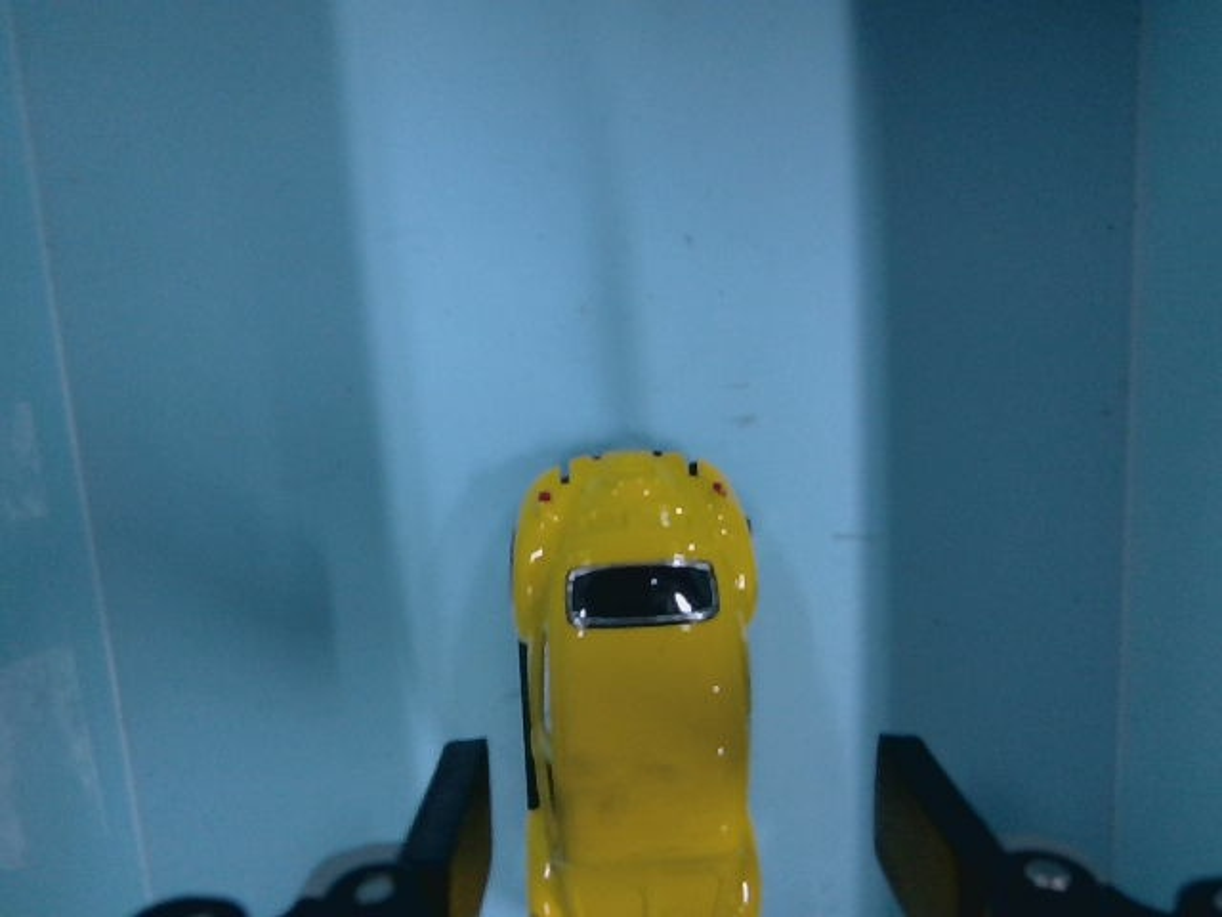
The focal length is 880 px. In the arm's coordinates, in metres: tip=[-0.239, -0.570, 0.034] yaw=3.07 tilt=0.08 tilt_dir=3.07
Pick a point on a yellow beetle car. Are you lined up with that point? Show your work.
Yellow beetle car: pixel (634, 558)
Spot straight below the gripper: (682, 784)
Error right in the image: about -0.008 m
Error up in the image: about 0.043 m
Image right, in the arm's axes = (cos(yaw), sin(yaw)) = (cos(3.07), sin(3.07)) = (-0.997, 0.072)
Image up, in the arm's axes = (-sin(yaw), cos(yaw)) = (-0.072, -0.997)
Move = error right * image right + error up * image up = -0.008 * (-0.997, 0.072) + 0.043 * (-0.072, -0.997) = (0.005, -0.043) m
Target = tip + move = (-0.239, -0.570) + (0.005, -0.043) = (-0.234, -0.613) m
Distance to move = sqrt(0.005^2 + (-0.043)^2) = 0.043 m
Lined up (within 0.02 m)? 0.043 >= 0.02, so no
